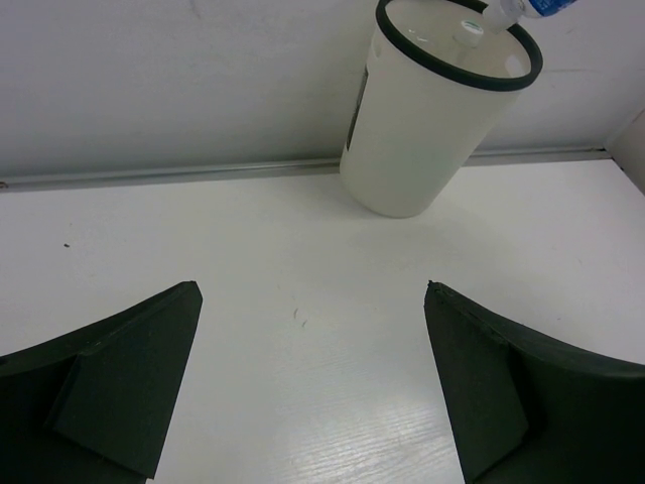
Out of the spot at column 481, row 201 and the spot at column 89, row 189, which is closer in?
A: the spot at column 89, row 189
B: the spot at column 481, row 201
A: the spot at column 89, row 189
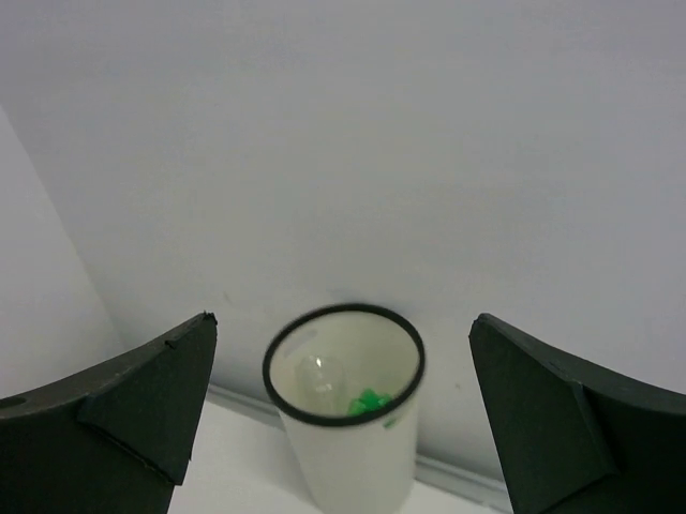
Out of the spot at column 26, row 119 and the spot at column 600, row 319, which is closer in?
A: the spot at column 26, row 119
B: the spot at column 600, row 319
B: the spot at column 600, row 319
